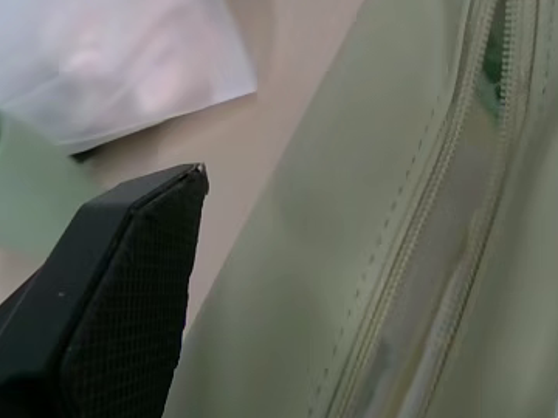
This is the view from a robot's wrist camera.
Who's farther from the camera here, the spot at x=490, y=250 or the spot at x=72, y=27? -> The spot at x=72, y=27
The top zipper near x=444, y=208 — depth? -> Around 10.1 cm
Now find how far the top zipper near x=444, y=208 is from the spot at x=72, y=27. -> Around 41.6 cm
